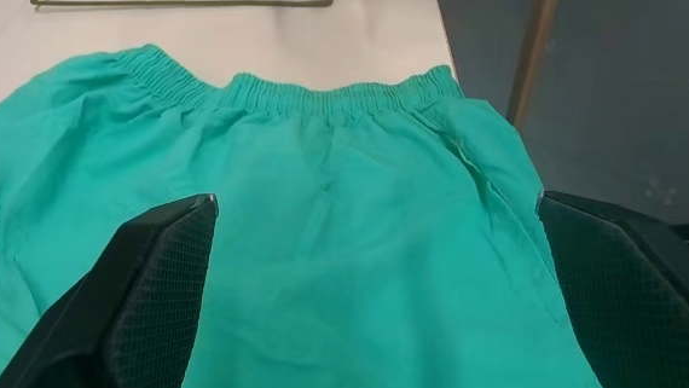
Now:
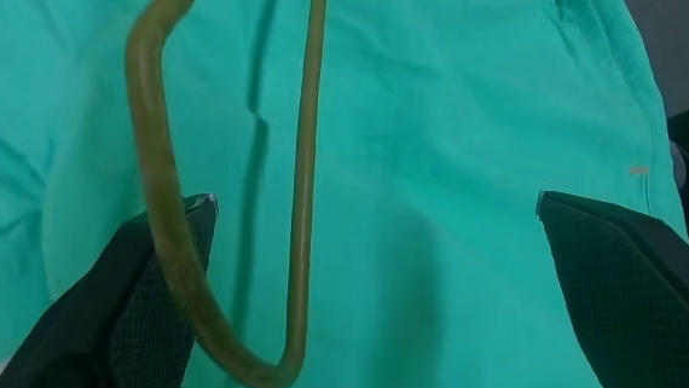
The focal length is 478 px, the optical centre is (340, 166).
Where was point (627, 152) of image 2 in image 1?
[574, 383]
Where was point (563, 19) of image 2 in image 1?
[494, 228]
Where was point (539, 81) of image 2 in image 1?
[461, 319]
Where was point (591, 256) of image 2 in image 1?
on the gripper
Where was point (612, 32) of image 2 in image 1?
[538, 236]
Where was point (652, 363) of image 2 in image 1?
on the gripper
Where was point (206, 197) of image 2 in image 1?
on the gripper
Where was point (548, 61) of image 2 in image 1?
[471, 289]
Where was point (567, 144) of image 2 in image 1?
out of view
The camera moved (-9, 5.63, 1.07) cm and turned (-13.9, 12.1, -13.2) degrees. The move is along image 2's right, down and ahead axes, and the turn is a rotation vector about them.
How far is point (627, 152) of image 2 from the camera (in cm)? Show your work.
Same point in image 1: (574, 383)
Lens distortion: small
Without the rotation = (574, 383) rotated by (13.9, -12.1, 13.2) degrees = (412, 276)
Disparity in x = 412 - 627 = -215 px
Pixels from centre = 412 - 340 = 72 px
Depth = (focal length * move right - pixels from centre * move ahead) / disparity = (478 * (-9) - 72 * 1.07) / (-215) = (-4302 - 77.04) / (-215) = -4379.04 / (-215) = 20.4 cm
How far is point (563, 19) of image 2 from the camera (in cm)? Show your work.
Same point in image 1: (494, 228)
Lens distortion: small
Without the rotation = (494, 228) rotated by (13.9, -12.1, 13.2) degrees = (384, 133)
Disparity in x = 384 - 563 = -179 px
Pixels from centre = 384 - 340 = 44 px
Depth = (focal length * move right - pixels from centre * move ahead) / disparity = (478 * (-9) - 44 * 1.07) / (-179) = (-4302 - 47.08) / (-179) = -4349.08 / (-179) = 24.3 cm
